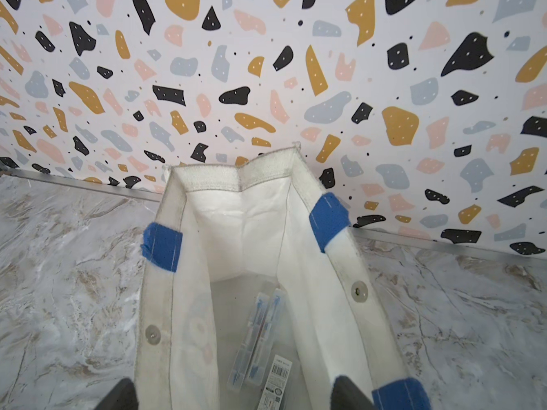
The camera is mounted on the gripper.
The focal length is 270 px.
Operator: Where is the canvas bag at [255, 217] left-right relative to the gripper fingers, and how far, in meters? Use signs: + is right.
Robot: 0.022
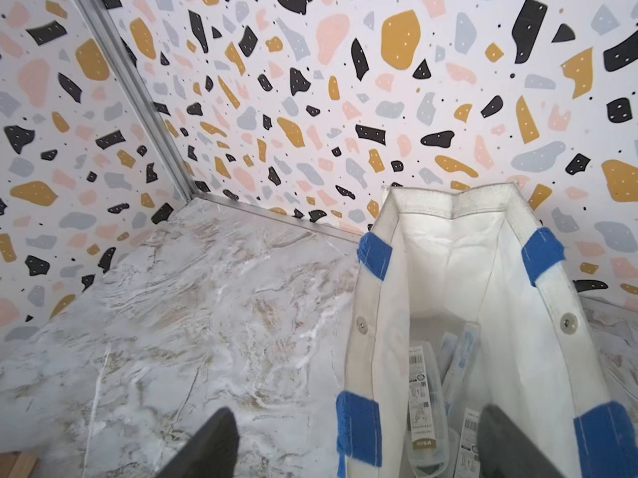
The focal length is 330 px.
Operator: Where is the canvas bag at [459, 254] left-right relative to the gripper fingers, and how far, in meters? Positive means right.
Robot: 0.116
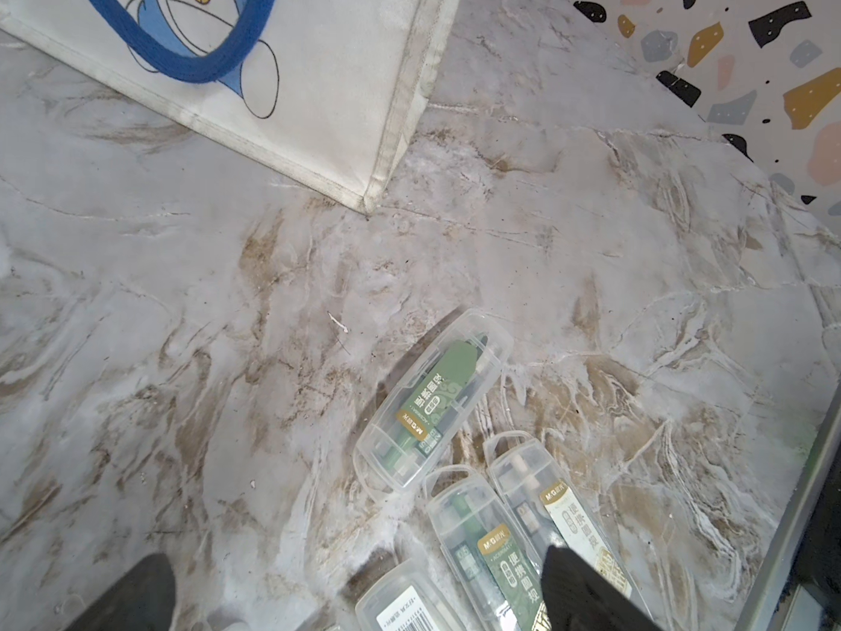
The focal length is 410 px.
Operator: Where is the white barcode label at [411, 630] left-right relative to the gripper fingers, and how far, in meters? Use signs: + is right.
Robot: 0.025
